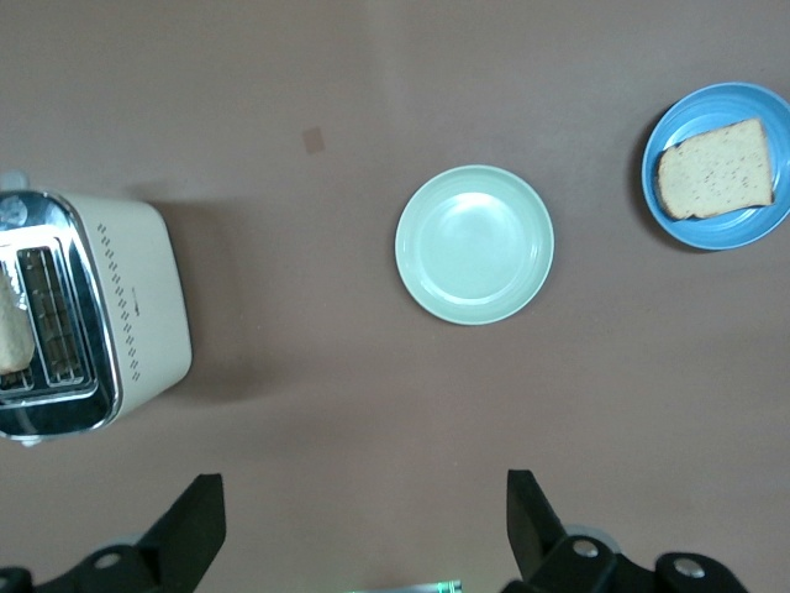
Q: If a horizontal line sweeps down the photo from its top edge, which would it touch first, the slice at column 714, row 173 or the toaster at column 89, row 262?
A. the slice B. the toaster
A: A
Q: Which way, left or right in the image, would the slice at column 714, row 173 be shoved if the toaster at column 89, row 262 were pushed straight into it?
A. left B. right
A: B
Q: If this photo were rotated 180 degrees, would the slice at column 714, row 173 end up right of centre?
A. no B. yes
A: A
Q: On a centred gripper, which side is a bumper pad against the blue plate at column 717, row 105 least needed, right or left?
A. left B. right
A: A
